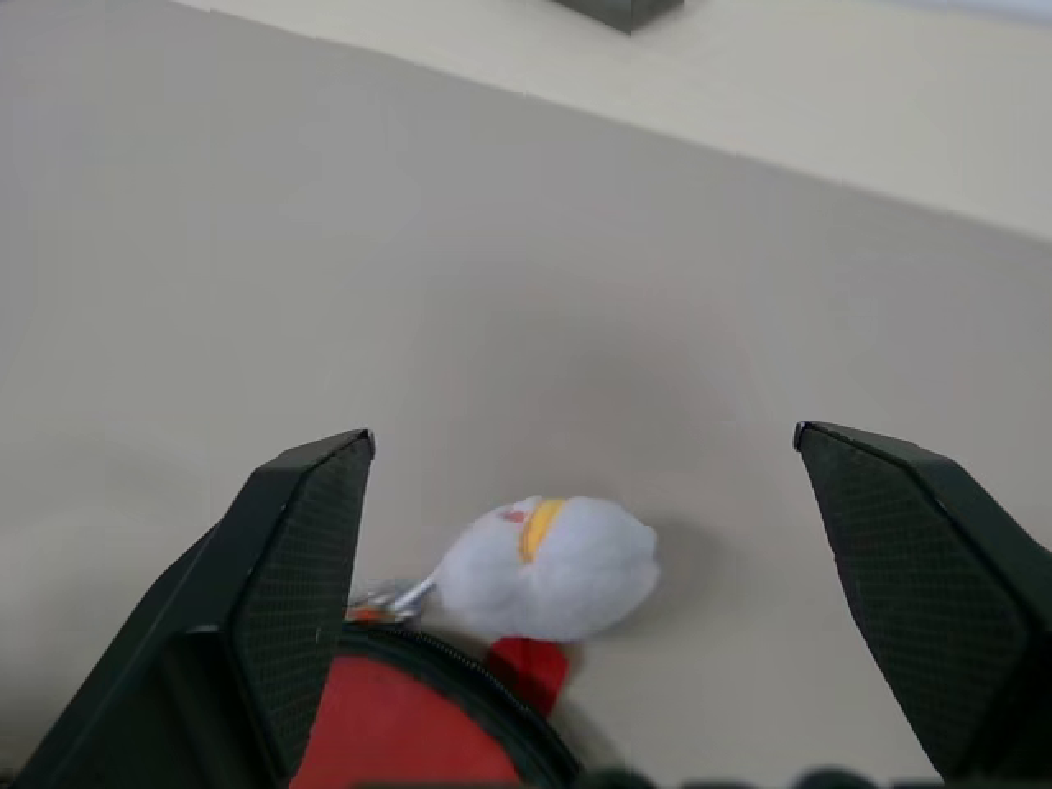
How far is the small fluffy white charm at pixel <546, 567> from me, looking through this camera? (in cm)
21.1 centimetres
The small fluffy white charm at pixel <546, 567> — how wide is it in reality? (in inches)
1.8 inches
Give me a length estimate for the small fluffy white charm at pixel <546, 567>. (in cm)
7.5 centimetres
